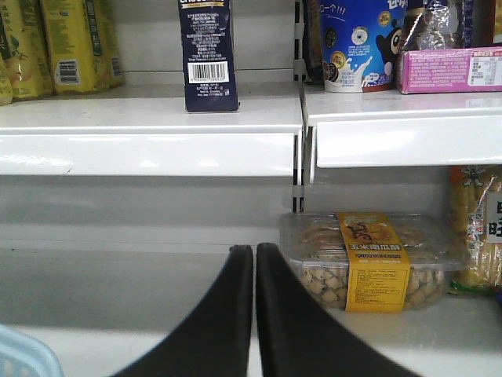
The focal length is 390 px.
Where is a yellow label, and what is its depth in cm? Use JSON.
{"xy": [379, 262], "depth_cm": 47.2}
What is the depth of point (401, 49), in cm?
38.0
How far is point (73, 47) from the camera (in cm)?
47.2
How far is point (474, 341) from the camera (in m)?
0.463
